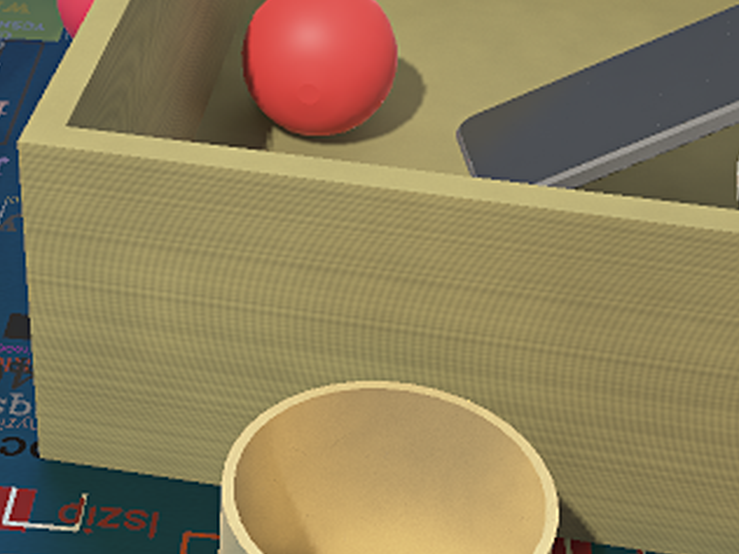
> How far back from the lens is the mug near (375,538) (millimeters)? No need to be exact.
469 millimeters from the camera.
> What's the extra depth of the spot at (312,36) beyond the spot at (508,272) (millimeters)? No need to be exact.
Roughly 184 millimeters.
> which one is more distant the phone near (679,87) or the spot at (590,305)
the phone near (679,87)
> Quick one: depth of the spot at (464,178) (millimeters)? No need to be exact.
The spot at (464,178) sits about 438 millimeters away.
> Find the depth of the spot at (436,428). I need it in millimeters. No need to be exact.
It's about 439 millimeters away.
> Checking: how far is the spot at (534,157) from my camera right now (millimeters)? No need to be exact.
Somewhere near 588 millimeters.
